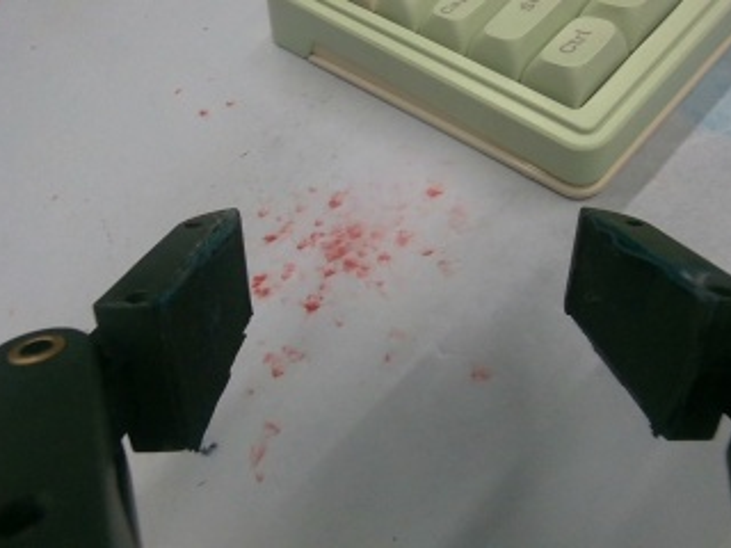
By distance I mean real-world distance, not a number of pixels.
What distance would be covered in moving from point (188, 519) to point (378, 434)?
5.4cm

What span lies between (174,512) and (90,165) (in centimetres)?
15.1

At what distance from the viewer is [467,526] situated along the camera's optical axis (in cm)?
10.8

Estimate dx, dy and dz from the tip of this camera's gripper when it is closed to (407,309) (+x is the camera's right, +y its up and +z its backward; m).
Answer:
(0.003, -0.014, -0.029)

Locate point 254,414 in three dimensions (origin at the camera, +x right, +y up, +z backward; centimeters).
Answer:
(-3.0, -3.8, -13.6)

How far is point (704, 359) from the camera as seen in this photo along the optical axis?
7.3cm

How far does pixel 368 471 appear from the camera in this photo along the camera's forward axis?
4.72 inches

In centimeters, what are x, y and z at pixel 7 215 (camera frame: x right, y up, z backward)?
(-15.1, 2.5, -21.4)

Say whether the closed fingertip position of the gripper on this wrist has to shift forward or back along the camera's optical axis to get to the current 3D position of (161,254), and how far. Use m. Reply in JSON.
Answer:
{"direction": "back", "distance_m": 0.018}

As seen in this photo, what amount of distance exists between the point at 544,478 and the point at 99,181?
0.642ft

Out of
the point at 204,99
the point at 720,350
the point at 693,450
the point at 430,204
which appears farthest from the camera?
the point at 204,99

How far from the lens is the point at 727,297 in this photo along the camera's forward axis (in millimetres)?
70

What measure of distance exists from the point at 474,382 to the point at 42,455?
0.091 metres

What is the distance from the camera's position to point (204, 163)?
190mm

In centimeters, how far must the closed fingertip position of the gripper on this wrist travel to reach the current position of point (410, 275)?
3.4

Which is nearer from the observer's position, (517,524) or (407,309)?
(517,524)

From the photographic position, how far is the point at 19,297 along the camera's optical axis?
0.188m

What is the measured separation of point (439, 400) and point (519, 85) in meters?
0.085

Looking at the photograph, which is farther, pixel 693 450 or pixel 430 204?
pixel 430 204

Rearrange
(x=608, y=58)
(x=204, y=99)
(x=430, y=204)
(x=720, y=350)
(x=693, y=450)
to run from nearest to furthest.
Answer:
1. (x=720, y=350)
2. (x=693, y=450)
3. (x=608, y=58)
4. (x=430, y=204)
5. (x=204, y=99)

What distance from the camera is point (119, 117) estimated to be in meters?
0.222

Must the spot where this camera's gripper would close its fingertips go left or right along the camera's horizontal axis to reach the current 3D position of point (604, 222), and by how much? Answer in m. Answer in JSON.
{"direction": "right", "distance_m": 0.038}

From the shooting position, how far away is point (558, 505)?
0.104 m

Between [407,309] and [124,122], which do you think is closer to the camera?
[407,309]

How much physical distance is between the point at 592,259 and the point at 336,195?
88 millimetres

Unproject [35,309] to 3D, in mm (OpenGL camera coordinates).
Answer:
(-119, -13, -182)

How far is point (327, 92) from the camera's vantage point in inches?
7.37
